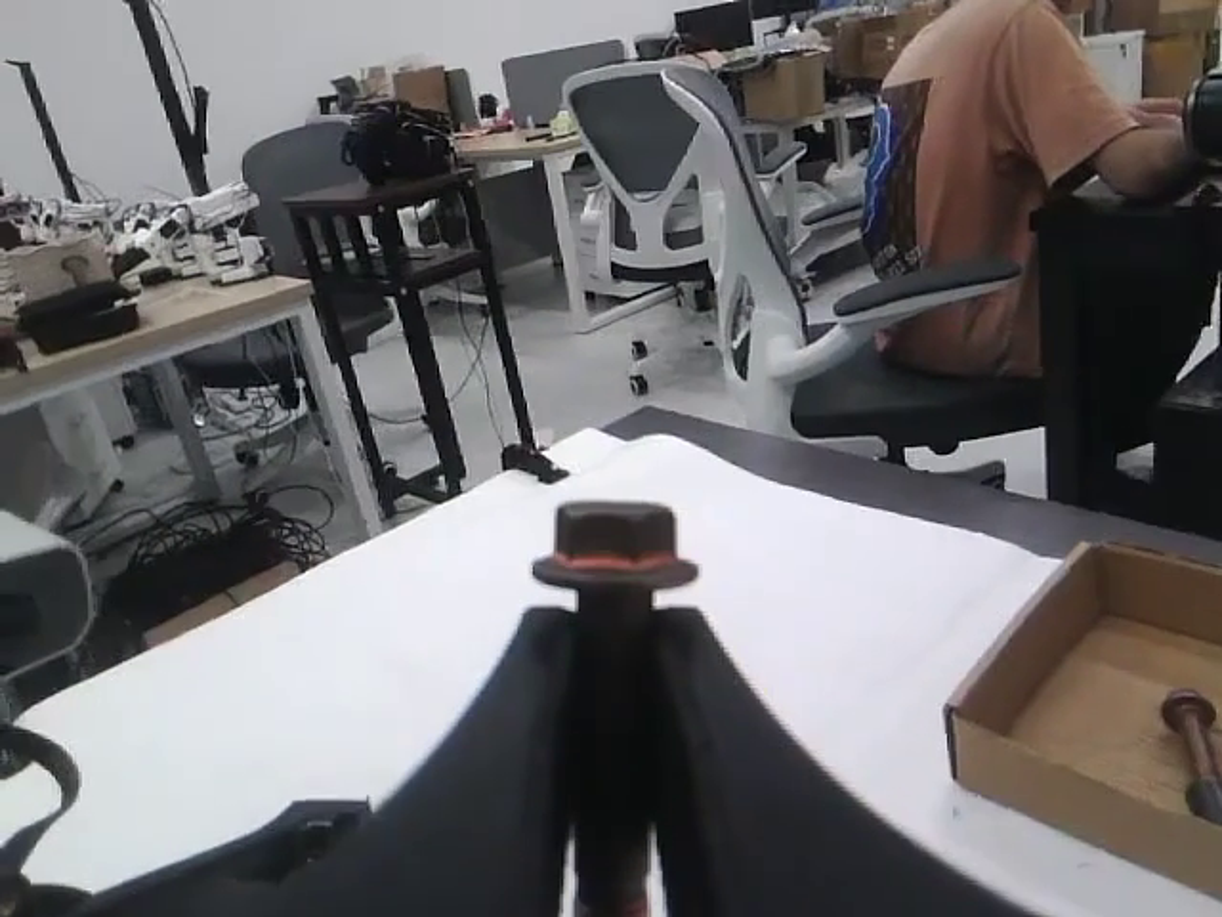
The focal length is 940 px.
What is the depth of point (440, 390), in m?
2.36
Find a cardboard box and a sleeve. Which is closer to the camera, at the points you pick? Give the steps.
Cardboard box: pixel (783, 94), depth ≈ 328.5 cm
Sleeve: pixel (1058, 113), depth ≈ 125.6 cm
Comparison: 125.6 < 328.5
Answer: sleeve
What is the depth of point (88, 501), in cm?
298.3
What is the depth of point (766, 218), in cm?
146.2
